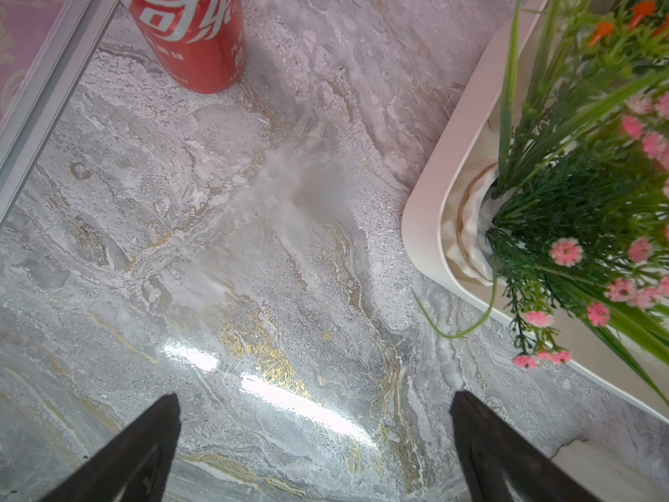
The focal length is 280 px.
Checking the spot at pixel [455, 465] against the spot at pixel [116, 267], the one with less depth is the spot at pixel [116, 267].
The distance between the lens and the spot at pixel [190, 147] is twenty-two centimetres.
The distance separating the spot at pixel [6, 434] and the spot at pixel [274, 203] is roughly twenty-seven centimetres.
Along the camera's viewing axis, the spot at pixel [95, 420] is twenty-two centimetres out.
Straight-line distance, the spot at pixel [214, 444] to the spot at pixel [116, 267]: sixteen centimetres.
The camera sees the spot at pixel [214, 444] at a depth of twenty-four centimetres.
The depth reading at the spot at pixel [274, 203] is twenty-four centimetres.
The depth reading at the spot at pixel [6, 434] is twenty centimetres.
